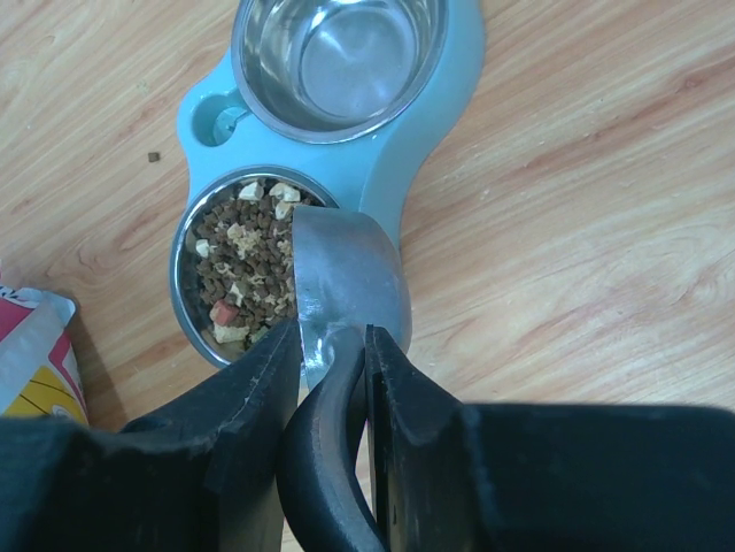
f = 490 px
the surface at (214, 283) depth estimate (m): 0.320
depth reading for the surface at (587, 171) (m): 0.298
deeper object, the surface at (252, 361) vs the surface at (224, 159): surface at (224, 159)
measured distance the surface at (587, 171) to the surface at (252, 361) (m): 0.258
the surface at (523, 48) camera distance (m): 0.307
